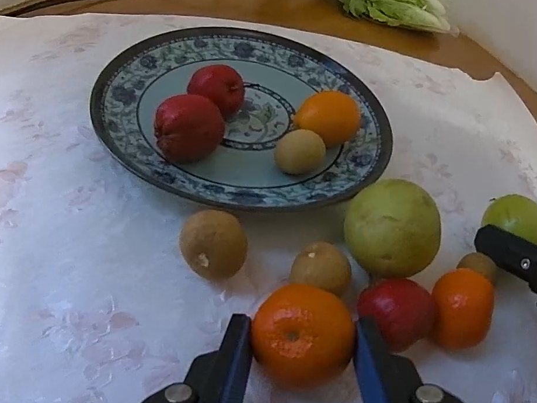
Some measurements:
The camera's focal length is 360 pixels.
Dragging the mouse pointer from the small orange @ (328, 113) to the brown fruit @ (212, 242) in this image, which way would it move, left or right?
Answer: Left.
A graduated filter darkens the photo progressively toward its top edge. Which of the small orange @ (328, 113) or the brown fruit @ (212, 242) gets darkened more?
Answer: The small orange.
Which direction, right or left, would the brown fruit @ (212, 242) need to go to end up on the other side of the small orange @ (328, 113) as seen by the camera?
Answer: Right.
Which of the small orange @ (328, 113) or the brown fruit @ (212, 242) would a wiper moving downward from the image's top border reach sooner?
Answer: The small orange.
